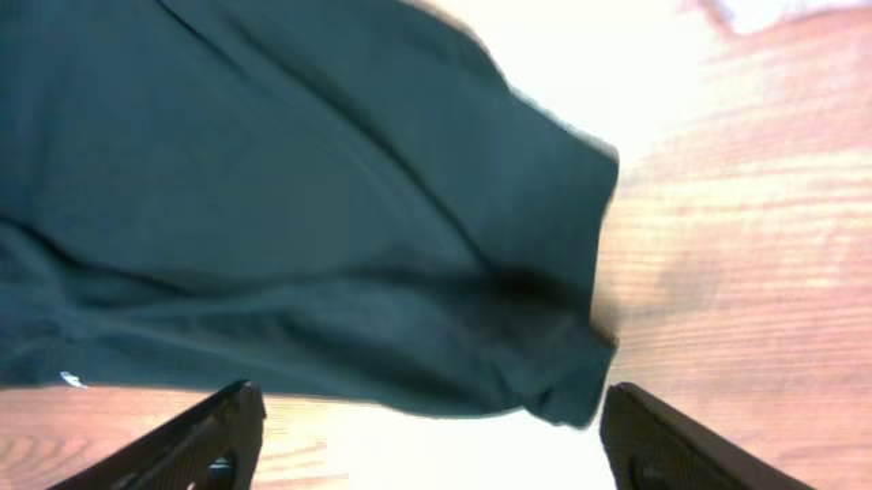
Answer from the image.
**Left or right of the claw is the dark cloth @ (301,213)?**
Easy: left.

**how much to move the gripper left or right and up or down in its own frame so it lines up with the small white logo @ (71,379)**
Shift 31.3 cm left and 19.3 cm down.

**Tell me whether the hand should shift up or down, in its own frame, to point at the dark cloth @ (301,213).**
Shift down.

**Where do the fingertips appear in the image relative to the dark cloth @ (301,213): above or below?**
The fingertips appear below the dark cloth @ (301,213) in the image.

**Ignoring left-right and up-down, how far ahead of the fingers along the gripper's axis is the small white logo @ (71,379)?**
That'd be 22.1 cm.

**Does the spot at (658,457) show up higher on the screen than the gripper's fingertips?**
No.

